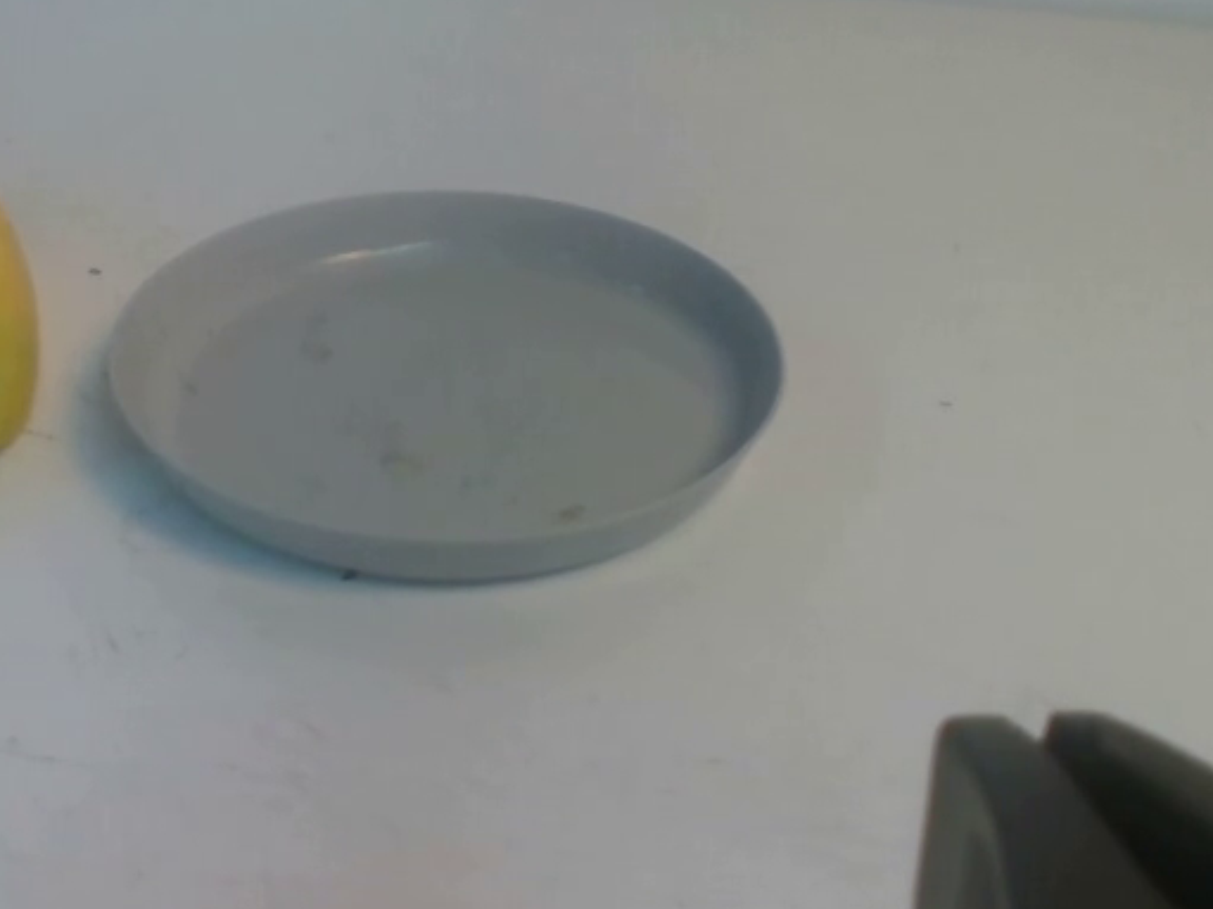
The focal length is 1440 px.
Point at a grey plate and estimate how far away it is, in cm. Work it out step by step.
Position in the image: (404, 385)
Opposite edges: (112, 386), (777, 386)
Apparent size = 777 - 112 = 665 px
True size ≈ 18.8 cm
Depth = focal length * true size / apparent size = 1440 * 18.8 / 665 = 40.7 cm
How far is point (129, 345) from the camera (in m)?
0.416
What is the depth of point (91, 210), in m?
0.519
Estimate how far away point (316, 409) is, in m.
0.417
